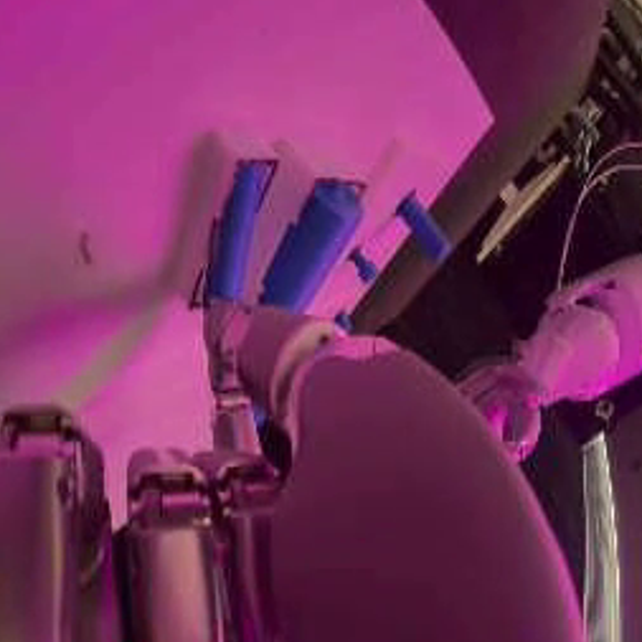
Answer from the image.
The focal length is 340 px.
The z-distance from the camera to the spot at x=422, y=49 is 0.142 m.
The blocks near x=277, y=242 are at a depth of 0.146 m.
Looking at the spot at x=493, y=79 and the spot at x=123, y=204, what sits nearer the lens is the spot at x=123, y=204.
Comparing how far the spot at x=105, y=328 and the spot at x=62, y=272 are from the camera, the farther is the spot at x=105, y=328.
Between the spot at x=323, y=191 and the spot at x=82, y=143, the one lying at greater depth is the spot at x=323, y=191.
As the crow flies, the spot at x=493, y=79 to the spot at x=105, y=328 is 0.277 m.
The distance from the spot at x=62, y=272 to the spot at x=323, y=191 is 0.094 m.
